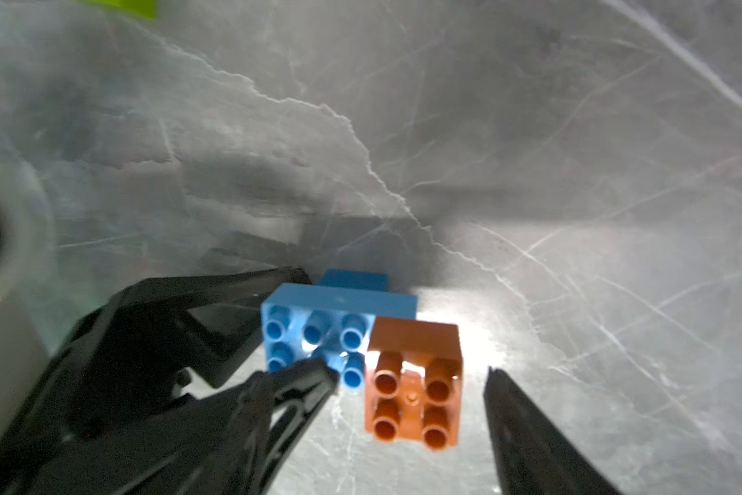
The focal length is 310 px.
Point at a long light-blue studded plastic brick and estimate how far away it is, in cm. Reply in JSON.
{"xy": [334, 305], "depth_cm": 12.3}
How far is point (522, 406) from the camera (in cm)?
7.6
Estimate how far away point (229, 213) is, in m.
0.167
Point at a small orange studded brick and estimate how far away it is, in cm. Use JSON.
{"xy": [413, 383], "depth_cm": 10.2}
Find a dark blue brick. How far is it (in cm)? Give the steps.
Location: (353, 279)
Endpoints: (322, 276), (388, 283)
Size in the image = √((388 − 322)² + (283 − 276)²) = 66 px
Physical size ≈ 3.3 cm
Depth = focal length × physical size ÷ size in the image = 310 × 3.3 ÷ 66 = 15.5 cm
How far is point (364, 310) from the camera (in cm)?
12.1
